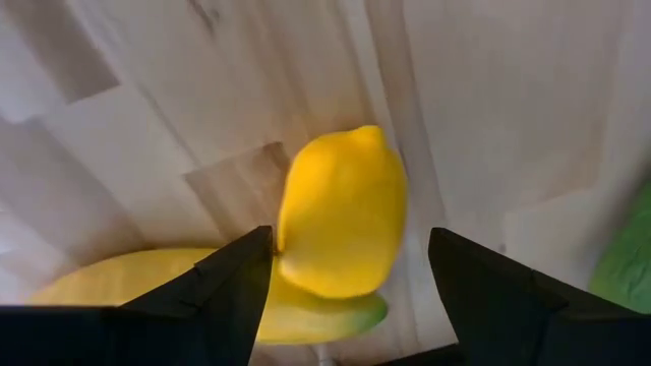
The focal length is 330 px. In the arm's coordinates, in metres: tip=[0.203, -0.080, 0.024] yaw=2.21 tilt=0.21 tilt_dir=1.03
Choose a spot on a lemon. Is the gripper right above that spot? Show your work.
Lemon: pixel (341, 224)
Spot straight below the gripper: (356, 236)
Error right in the picture ≈ -0.004 m
Error up in the picture ≈ 0.004 m
Picture right, in the arm's axes = (cos(yaw), sin(yaw)) = (cos(2.21), sin(2.21)) = (-0.597, 0.803)
Picture up, in the arm's axes = (-sin(yaw), cos(yaw)) = (-0.803, -0.597)
Move = error right · picture right + error up · picture up = -0.004 · (-0.597, 0.803) + 0.004 · (-0.803, -0.597) = (-0.001, -0.006) m
Target = tip + move = (0.203, -0.080) + (-0.001, -0.006) = (0.202, -0.086) m
Length of the move = √((-0.001)² + (-0.006)²) = 0.006 m
Lined up (within 0.02 m)? 0.006 < 0.02, so yes
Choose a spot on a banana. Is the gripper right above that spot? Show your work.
Banana: pixel (142, 280)
Spot straight below the gripper: (356, 236)
Error right in the picture ≈ -0.085 m
Error up in the picture ≈ -0.029 m
Picture right, in the arm's axes = (cos(yaw), sin(yaw)) = (cos(2.21), sin(2.21)) = (-0.597, 0.803)
Picture up, in the arm's axes = (-sin(yaw), cos(yaw)) = (-0.803, -0.597)
Move = error right · picture right + error up · picture up = -0.085 · (-0.597, 0.803) + (-0.029) · (-0.803, -0.597) = (0.074, -0.051) m
Target = tip + move = (0.203, -0.080) + (0.074, -0.051) = (0.277, -0.131) m
Length of the move = √(0.074² + (-0.051)²) = 0.090 m
Lined up (within 0.02 m)? 0.090 ≥ 0.02, so no
